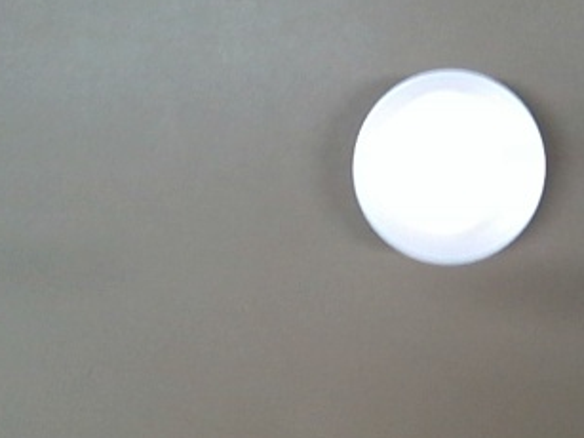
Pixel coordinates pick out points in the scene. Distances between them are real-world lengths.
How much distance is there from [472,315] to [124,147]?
0.889 feet

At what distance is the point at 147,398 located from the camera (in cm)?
57.3

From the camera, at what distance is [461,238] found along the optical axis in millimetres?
483

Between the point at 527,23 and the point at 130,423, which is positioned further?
the point at 130,423

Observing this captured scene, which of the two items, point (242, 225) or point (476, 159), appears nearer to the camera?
point (476, 159)

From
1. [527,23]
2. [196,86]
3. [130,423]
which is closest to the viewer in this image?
[527,23]

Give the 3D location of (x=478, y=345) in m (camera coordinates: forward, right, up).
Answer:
(0.514, 0.134, -0.091)

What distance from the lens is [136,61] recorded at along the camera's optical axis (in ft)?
1.73

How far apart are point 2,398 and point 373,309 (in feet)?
0.97

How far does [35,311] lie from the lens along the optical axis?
57.8 cm

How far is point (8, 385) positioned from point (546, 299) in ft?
1.35

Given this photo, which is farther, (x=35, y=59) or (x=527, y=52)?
(x=35, y=59)

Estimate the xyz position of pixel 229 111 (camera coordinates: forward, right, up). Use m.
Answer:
(0.520, -0.041, 0.073)

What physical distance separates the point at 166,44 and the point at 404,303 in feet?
0.79

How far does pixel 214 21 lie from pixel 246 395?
10.49 inches

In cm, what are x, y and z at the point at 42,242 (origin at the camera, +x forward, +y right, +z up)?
(56.6, -17.7, -1.8)

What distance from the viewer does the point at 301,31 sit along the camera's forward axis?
1.643ft

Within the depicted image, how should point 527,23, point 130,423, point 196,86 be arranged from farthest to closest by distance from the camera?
1. point 130,423
2. point 196,86
3. point 527,23

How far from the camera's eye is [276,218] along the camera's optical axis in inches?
20.78

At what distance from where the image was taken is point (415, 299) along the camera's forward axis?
0.52m

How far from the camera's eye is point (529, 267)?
1.630ft

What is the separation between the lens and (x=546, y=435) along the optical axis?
0.51 m

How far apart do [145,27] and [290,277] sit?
7.66 inches
